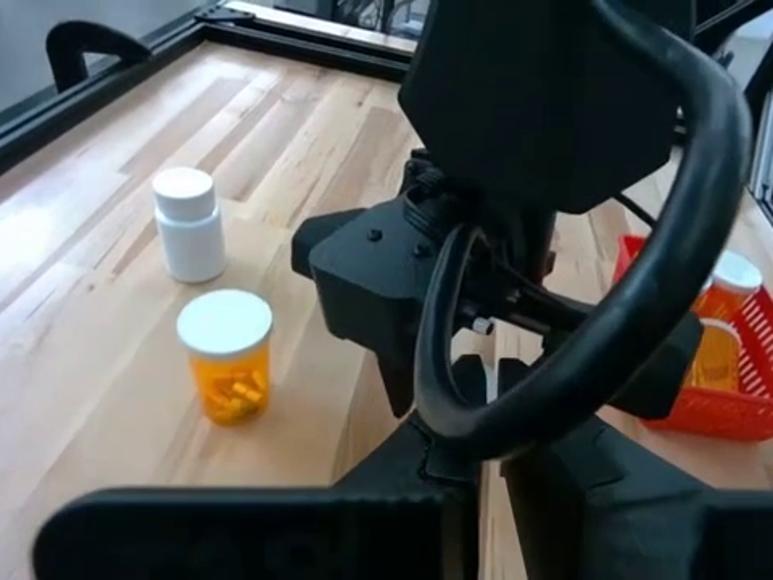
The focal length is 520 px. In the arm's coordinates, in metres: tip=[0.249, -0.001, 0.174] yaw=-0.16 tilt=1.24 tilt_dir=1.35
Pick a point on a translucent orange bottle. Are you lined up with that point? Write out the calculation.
Translucent orange bottle: at (227, 358)
Where the gripper would land if lowered straight down: below the picture
Error right in the picture ≈ -0.098 m
Error up in the picture ≈ 0.102 m
Picture right, in the arm's axes = (cos(yaw), sin(yaw)) = (cos(-0.16), sin(-0.16)) = (0.987, -0.159)
Picture up, in the arm's axes = (-sin(yaw), cos(yaw)) = (0.159, 0.987)
Move = error right × picture right + error up × picture up = -0.098 × (0.987, -0.159) + 0.102 × (0.159, 0.987) = (-0.081, 0.116) m
New position = tip + move = (0.249, -0.001) + (-0.081, 0.116) = (0.168, 0.115) m
Distance to move = √((-0.081)² + 0.116²) = 0.141 m
Lined up (within 0.02 m)? 0.141 ≥ 0.02, so no
